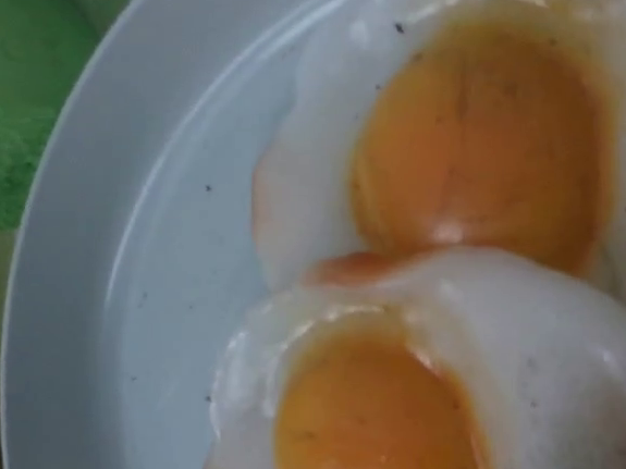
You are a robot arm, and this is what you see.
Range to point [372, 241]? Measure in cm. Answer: Close to 15.3 cm.
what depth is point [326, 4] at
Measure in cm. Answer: It's roughly 15.7 cm from the lens.
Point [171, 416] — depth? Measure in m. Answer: That's 0.190 m.
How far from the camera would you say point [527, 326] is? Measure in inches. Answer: Estimated at 4.9 in.
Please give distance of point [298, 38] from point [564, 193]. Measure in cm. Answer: Around 5.2 cm.
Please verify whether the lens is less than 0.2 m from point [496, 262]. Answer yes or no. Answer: Yes
